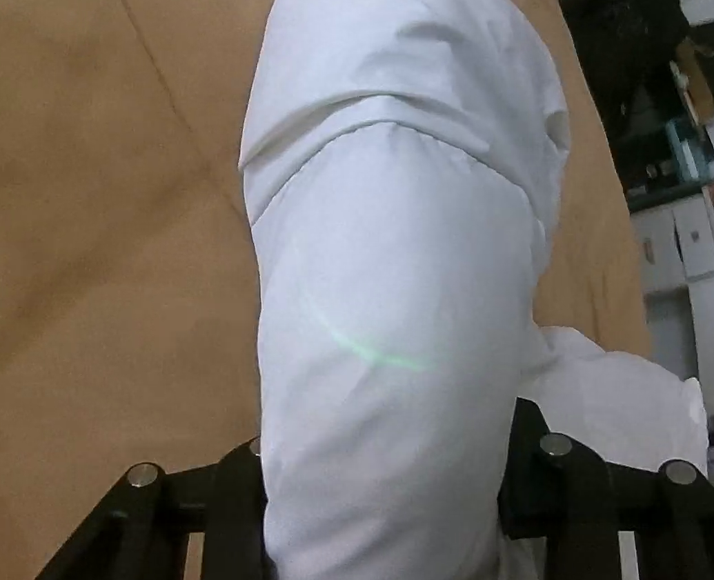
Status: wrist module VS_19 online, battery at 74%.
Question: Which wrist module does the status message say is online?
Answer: VS_19

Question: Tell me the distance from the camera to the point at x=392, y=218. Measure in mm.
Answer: About 69mm.

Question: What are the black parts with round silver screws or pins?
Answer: They are the jaws of the gripper.

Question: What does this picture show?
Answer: A black two-jawed gripper is around a bulging piece of white fabric with a seam, above a brown surface, with white drawers or cabinets in the background.

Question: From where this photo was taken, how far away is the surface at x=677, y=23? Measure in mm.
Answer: The surface at x=677, y=23 sits about 1014mm away.

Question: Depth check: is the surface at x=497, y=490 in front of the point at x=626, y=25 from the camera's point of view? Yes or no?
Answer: yes

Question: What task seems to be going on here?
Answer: Handling a white fabric item

